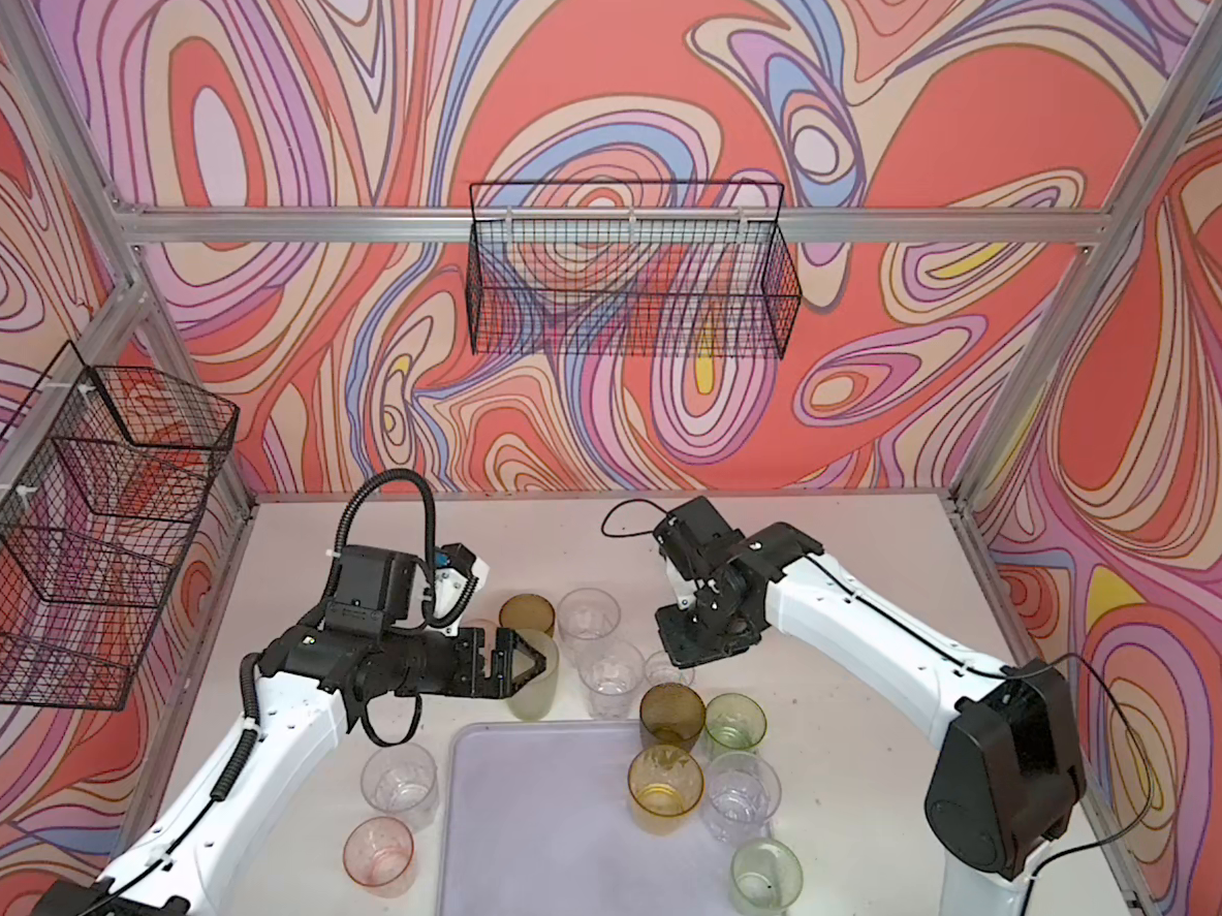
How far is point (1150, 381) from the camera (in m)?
0.865
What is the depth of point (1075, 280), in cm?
96.5
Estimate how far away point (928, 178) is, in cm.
89.9
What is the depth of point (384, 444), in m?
1.192
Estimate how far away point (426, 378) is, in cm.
110.1
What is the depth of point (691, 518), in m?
0.717
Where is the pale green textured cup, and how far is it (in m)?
(766, 873), 0.847 m
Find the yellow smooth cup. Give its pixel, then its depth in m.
(664, 783), 0.916 m
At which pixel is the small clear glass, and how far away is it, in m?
(694, 874), 0.859 m
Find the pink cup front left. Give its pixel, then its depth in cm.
(379, 853), 86.0 cm
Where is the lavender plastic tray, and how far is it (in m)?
(544, 847), 0.870 m
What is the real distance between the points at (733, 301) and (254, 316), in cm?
64.5
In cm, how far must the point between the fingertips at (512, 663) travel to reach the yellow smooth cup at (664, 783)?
26.2
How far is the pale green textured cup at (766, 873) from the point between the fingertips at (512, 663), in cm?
37.2
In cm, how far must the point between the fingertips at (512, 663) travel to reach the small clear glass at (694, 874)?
32.3
